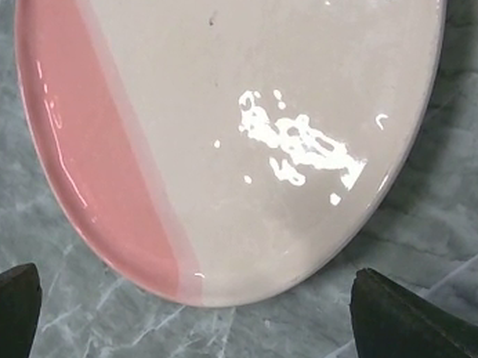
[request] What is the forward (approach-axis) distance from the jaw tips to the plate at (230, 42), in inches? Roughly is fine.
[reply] 3in
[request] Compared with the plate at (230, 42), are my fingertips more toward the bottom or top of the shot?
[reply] bottom
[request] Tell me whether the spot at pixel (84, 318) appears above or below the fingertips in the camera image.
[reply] below
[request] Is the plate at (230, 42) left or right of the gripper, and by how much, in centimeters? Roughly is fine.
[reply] 1cm to the right
